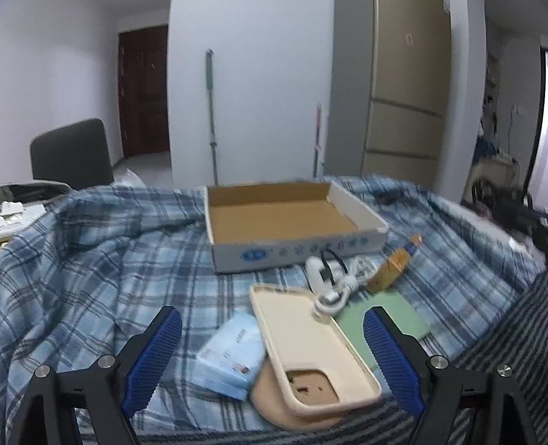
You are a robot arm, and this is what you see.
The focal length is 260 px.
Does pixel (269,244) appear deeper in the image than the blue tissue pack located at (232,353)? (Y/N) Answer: Y.
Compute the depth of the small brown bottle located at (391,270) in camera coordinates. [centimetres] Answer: Depth: 24.3 cm.
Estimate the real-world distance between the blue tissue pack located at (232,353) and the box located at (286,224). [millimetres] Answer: Roughly 260 mm.
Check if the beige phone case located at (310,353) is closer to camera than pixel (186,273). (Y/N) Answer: Y.
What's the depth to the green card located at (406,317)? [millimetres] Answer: It's roughly 227 mm from the lens.
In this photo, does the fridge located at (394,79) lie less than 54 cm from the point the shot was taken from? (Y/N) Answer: N.
